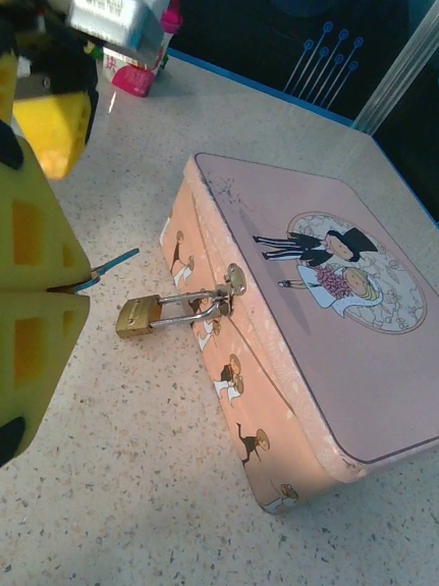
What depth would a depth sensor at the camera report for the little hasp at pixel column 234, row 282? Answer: 24.3cm
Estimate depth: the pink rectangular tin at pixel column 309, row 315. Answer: 23.5cm
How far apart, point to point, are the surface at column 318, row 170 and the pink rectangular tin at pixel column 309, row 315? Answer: 43.1cm
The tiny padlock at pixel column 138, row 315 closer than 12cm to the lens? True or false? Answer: False
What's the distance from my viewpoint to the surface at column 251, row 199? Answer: 29.4cm
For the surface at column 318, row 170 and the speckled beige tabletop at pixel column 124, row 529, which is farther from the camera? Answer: The surface at column 318, row 170
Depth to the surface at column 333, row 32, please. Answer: 74.2cm
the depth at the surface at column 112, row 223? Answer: 34.4cm
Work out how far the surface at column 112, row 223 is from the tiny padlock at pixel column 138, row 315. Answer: 11.5cm
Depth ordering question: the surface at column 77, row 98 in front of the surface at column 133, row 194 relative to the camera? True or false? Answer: True
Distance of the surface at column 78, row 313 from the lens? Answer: 8.4cm
